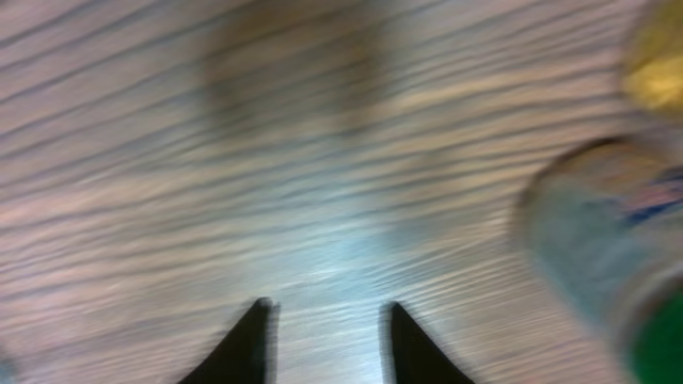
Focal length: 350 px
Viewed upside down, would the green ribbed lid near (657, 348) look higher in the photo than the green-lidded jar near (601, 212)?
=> yes
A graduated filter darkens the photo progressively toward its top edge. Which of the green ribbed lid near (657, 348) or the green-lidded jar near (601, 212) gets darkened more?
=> the green-lidded jar
